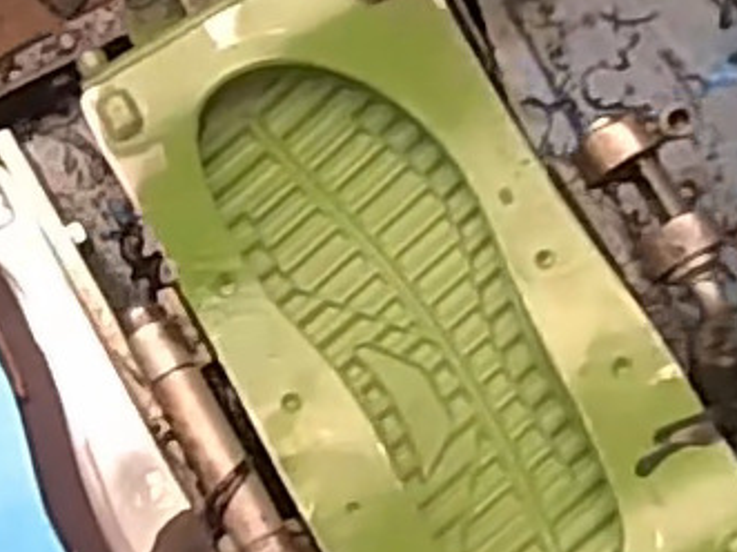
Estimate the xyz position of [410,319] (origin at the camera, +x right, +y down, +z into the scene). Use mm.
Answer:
(19, 22, 617)

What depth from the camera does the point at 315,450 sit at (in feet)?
1.87

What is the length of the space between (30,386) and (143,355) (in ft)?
0.18

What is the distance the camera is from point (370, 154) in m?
0.63

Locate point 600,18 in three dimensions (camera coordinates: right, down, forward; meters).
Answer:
(0.135, -0.152, 0.792)

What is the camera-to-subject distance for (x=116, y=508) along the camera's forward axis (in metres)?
0.56

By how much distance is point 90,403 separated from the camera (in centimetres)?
57.1

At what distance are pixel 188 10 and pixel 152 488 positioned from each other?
9.26 inches

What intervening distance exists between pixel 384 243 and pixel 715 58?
0.28 m

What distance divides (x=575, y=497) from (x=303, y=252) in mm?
174

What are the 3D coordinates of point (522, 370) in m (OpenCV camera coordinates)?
(0.070, 0.045, 0.605)

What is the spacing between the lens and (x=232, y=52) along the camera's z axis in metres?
0.61

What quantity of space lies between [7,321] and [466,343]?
221mm

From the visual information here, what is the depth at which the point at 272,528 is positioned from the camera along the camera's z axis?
0.55 meters

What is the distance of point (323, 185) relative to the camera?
0.63 meters

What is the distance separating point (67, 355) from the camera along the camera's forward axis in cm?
58.0

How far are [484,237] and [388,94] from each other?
3.22 inches

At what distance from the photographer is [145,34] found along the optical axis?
64.6cm
